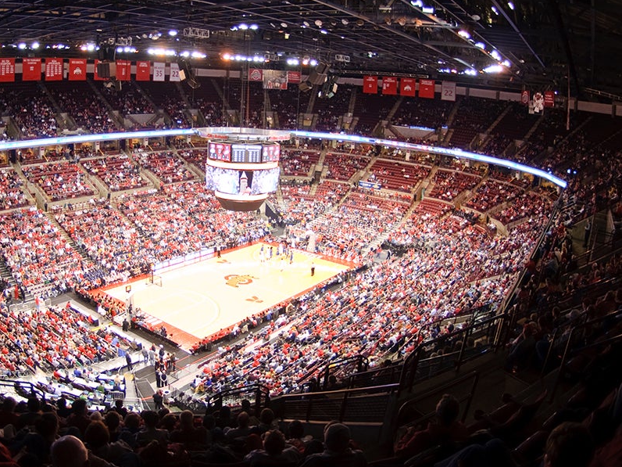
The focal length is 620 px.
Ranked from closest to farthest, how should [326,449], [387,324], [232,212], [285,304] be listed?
[326,449] < [387,324] < [285,304] < [232,212]

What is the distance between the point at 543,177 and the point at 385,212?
11472 mm

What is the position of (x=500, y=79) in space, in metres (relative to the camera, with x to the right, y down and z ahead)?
(13.53, -11.06, 46.33)

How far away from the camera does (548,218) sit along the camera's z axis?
30.7 m

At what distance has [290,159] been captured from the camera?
58.0 meters

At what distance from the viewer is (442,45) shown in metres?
29.8

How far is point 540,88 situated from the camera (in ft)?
140

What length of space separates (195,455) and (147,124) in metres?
48.7

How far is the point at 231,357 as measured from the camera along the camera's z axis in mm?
26337

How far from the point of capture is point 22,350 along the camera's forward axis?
75.1 ft

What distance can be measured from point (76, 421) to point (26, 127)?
41.1 m

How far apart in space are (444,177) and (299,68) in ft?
59.2

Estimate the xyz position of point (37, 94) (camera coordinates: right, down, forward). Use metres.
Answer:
(-21.35, -10.90, 47.05)

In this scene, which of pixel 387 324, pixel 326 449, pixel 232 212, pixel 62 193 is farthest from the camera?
pixel 232 212

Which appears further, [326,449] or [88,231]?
[88,231]

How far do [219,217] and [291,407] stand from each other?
35881 mm

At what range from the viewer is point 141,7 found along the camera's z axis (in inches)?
1098

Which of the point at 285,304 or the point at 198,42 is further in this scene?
the point at 198,42

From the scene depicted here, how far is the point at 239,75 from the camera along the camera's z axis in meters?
61.3

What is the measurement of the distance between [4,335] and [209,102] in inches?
1522

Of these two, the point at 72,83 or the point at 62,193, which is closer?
the point at 62,193

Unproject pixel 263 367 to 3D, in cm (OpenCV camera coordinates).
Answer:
(-173, 487, 2248)

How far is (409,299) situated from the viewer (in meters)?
26.6
